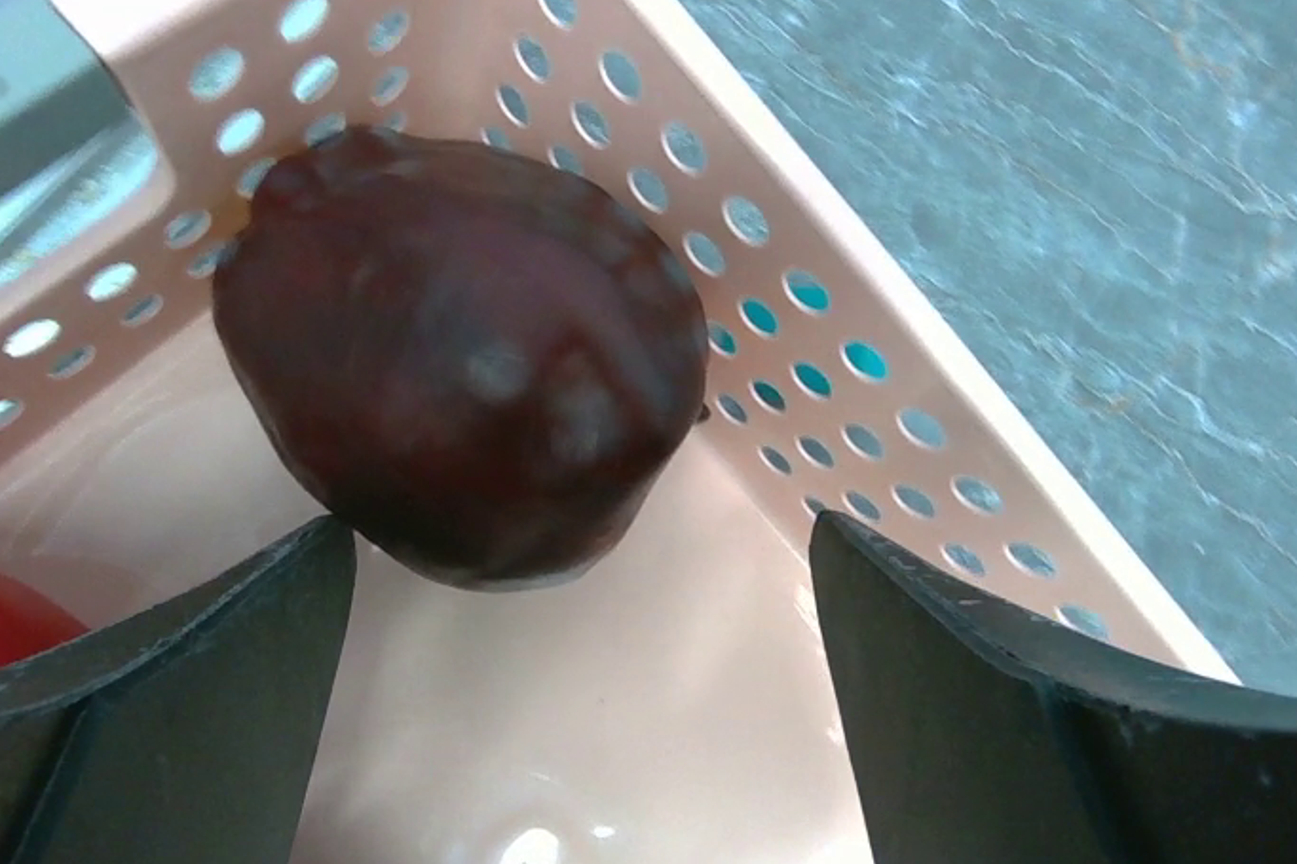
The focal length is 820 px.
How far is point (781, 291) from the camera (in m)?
0.14
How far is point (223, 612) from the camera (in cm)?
9.7
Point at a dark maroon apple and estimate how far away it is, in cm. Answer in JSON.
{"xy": [460, 312], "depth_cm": 12.0}
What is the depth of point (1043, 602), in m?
0.15
